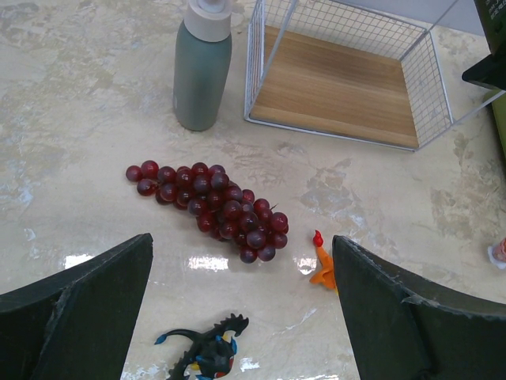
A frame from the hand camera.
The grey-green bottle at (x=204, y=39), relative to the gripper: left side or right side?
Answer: The grey-green bottle at (x=204, y=39)? left.
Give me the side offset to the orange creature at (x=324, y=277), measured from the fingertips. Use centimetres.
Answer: 9.0 cm right, approximately.
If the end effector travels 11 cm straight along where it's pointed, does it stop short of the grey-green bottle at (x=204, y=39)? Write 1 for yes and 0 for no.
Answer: 1
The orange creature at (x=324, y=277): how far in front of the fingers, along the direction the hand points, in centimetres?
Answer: That'd be 9.1 cm.
